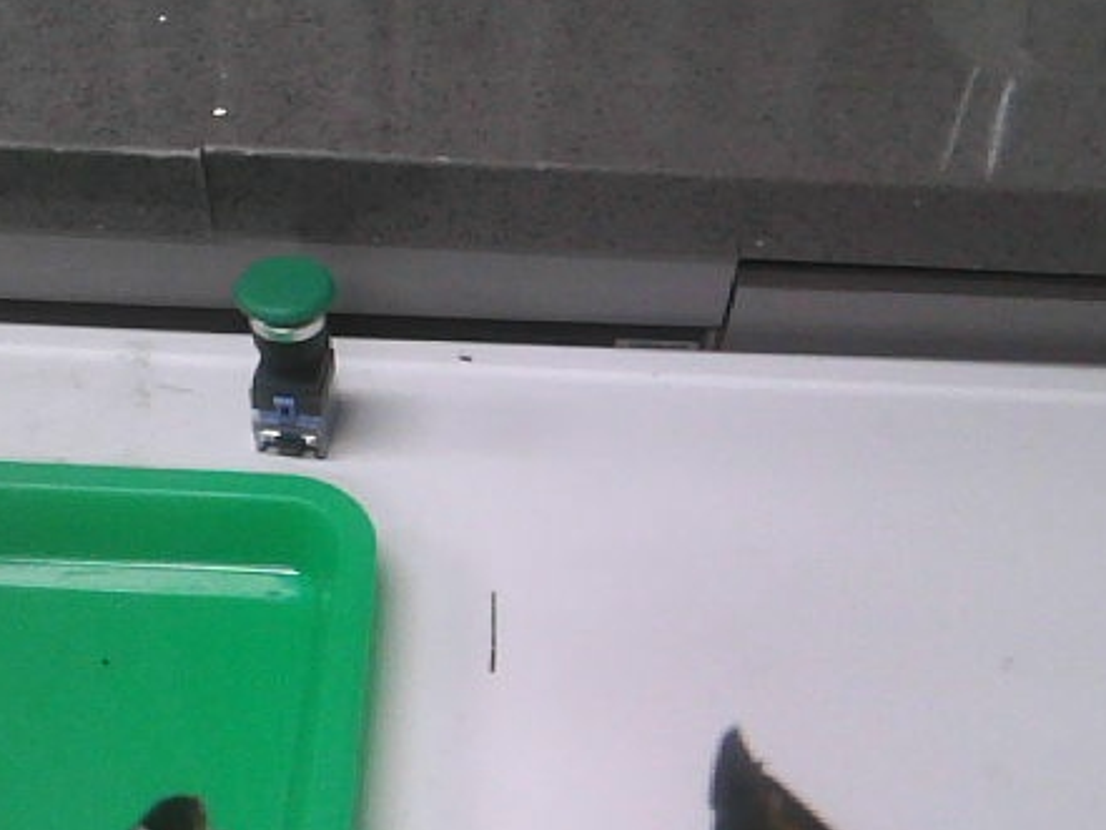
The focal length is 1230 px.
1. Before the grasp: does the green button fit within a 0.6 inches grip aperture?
no
